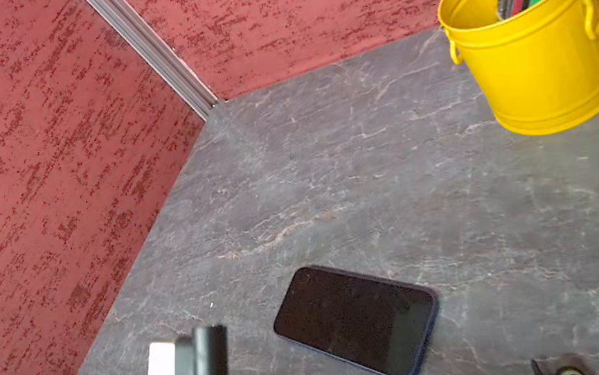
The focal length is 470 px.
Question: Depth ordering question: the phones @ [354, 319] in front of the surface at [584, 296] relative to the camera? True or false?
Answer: False

